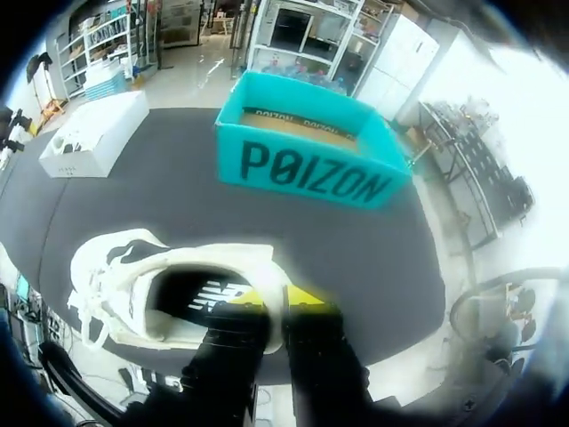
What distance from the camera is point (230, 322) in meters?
0.081

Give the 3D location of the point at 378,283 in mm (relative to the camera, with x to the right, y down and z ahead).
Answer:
(227, 153, 363)

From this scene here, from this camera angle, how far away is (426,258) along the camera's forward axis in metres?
0.430

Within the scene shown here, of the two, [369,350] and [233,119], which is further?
[233,119]

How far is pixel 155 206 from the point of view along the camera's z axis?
335 millimetres

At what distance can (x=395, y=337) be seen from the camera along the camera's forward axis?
306mm

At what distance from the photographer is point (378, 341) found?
0.981ft

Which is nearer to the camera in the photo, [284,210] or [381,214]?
[284,210]

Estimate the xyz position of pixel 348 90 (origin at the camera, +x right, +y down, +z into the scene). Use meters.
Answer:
(1.094, -1.947, 2.286)

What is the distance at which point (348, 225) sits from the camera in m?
0.416

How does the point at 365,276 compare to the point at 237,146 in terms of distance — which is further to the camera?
the point at 365,276

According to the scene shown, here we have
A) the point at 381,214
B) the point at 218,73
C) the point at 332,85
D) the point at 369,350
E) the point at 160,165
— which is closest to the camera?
the point at 369,350

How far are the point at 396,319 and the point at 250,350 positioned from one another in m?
0.435

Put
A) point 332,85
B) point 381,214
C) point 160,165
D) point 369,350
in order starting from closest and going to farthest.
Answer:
point 369,350 < point 160,165 < point 381,214 < point 332,85

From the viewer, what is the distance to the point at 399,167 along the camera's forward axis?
36.5cm

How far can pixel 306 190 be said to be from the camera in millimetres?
402

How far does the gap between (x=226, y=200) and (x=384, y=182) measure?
338 mm

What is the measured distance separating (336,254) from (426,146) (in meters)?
2.555

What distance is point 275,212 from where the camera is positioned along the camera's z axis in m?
0.390

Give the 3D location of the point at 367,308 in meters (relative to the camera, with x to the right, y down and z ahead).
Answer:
(0.190, 0.196, 0.332)

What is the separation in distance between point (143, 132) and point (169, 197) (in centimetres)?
28.4

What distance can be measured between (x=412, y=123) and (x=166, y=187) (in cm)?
366.5

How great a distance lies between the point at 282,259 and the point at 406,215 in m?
0.422
